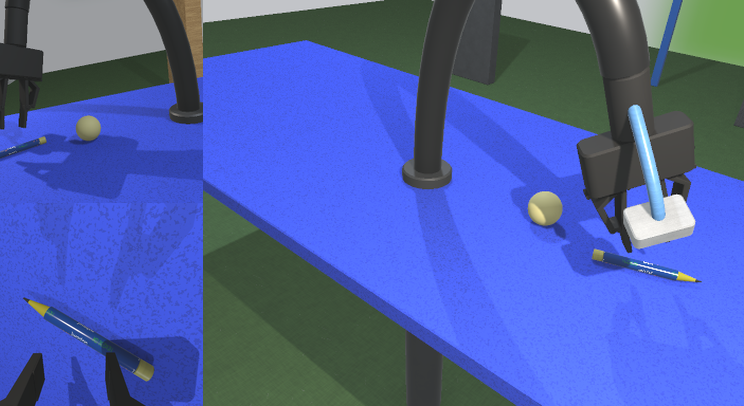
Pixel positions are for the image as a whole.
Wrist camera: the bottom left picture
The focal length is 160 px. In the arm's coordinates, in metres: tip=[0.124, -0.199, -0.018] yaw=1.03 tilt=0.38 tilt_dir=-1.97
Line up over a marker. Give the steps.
Marker: pixel (94, 340)
Going straight down, the gripper lands at: (98, 329)
Offset right in the picture ~ 0.001 m
Offset up in the picture ~ -0.004 m
Picture right, in the arm's axes = (cos(yaw), sin(yaw)) = (cos(1.03), sin(1.03)) = (0.515, 0.857)
Picture up, in the arm's axes = (-sin(yaw), cos(yaw)) = (-0.857, 0.515)
Move = offset right * picture right + offset up * picture up = 0.001 * (0.515, 0.857) + (-0.004) * (-0.857, 0.515) = (0.004, -0.001) m
Target = tip + move = (0.124, -0.199) + (0.004, -0.001) = (0.128, -0.200) m
Distance to move = sqrt(0.004**2 + (-0.001)**2) = 0.004 m
Lined up to begin with (within 0.02 m)? 0.004 < 0.02, so yes
